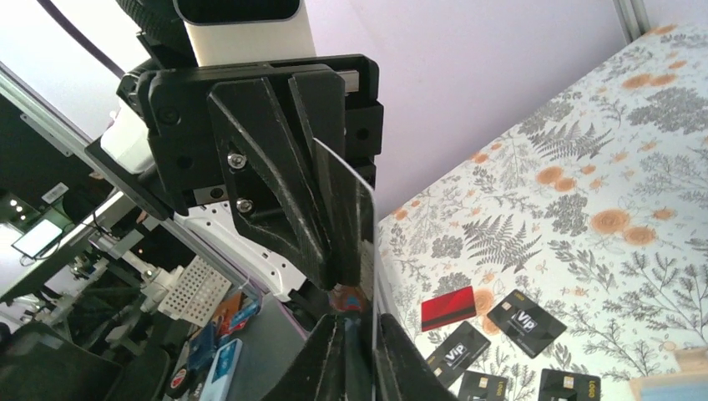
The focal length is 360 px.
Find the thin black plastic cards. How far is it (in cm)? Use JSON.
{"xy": [527, 321], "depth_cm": 43.1}
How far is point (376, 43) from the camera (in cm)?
69.2
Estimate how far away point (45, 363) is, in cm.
176.7
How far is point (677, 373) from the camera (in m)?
0.312
